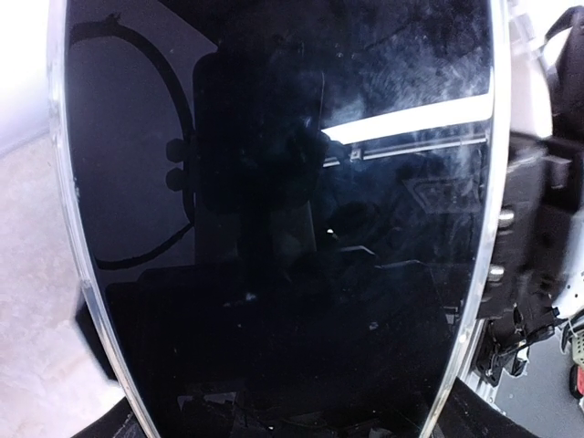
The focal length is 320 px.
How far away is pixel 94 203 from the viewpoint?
0.048 m

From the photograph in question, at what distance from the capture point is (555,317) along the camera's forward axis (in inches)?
13.38

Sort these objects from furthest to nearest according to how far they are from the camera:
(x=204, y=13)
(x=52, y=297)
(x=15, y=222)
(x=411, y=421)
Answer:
(x=15, y=222), (x=52, y=297), (x=411, y=421), (x=204, y=13)

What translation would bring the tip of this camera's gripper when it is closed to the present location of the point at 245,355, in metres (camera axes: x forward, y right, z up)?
(-0.035, -0.011, 0.024)

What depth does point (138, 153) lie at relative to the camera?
0.048m

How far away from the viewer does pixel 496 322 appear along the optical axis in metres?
0.463

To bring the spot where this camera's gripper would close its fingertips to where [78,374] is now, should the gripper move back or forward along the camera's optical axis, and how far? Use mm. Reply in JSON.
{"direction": "forward", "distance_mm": 156}

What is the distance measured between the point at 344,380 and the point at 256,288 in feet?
0.094

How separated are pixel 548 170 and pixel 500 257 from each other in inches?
1.36

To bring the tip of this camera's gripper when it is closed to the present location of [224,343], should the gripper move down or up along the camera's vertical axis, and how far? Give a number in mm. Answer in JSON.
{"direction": "up", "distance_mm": 27}

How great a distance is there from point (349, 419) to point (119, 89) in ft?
0.268

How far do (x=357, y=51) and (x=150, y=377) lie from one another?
0.243ft

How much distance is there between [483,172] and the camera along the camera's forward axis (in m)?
0.050

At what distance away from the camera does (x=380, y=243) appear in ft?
0.181

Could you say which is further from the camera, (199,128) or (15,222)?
(15,222)

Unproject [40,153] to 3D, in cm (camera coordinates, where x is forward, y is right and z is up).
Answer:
(36.9, -37.4, 9.8)

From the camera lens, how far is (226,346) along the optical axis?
0.191 ft

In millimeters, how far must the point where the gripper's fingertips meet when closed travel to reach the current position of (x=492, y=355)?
501

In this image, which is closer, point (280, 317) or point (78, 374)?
point (280, 317)

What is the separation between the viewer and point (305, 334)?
0.059 m

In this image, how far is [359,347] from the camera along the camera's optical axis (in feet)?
0.198

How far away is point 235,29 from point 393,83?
2.7 cm

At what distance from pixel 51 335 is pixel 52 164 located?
9.67 inches

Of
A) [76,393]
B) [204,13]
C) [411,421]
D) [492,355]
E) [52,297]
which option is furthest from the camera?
[492,355]

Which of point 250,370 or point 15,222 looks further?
point 15,222

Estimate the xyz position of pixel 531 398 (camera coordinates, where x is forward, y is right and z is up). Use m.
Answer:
(0.417, 0.443, -0.332)

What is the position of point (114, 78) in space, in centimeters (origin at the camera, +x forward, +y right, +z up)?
(4.3, -2.9, 2.3)
